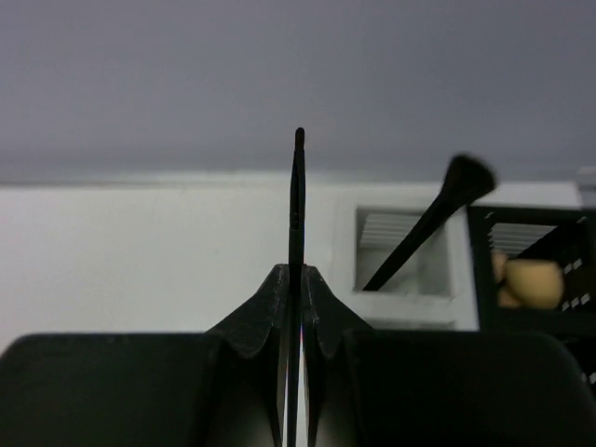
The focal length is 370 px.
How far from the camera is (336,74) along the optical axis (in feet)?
1.156

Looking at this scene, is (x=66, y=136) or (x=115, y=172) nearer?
(x=66, y=136)

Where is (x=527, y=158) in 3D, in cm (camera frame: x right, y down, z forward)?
(29.0, -7.9, 45.3)

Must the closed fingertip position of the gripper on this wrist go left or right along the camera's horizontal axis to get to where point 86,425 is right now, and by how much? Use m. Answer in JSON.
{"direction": "left", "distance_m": 0.017}

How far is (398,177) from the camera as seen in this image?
0.477 metres

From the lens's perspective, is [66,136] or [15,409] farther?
[66,136]

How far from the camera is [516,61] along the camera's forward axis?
0.327 metres

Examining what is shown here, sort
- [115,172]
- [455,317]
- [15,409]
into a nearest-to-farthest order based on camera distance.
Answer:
[15,409]
[455,317]
[115,172]

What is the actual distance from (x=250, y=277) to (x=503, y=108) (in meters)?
0.329

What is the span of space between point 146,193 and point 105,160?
0.083 meters

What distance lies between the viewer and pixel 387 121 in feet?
1.337

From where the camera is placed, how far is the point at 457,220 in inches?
11.69

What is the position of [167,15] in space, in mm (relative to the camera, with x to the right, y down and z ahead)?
(-106, -172, 303)

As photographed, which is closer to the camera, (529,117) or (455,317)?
(455,317)

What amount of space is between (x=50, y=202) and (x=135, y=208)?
0.404ft

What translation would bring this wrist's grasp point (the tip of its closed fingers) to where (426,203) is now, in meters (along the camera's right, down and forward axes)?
(0.110, -0.036, 0.156)

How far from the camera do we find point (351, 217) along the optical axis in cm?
30.4

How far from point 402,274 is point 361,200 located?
0.131 m

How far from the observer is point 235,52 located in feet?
1.097

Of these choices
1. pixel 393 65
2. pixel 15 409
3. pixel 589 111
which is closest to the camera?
pixel 15 409

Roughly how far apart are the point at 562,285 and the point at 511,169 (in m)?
0.215

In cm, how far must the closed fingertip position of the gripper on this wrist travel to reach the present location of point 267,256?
28.8

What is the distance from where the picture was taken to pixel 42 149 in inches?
19.20

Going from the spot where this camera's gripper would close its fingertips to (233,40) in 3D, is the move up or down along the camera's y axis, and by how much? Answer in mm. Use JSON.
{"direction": "up", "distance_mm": 181}

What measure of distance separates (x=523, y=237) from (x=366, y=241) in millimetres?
138

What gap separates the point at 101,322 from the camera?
0.414 metres

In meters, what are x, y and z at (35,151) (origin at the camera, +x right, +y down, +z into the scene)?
(-0.352, -0.096, 0.493)
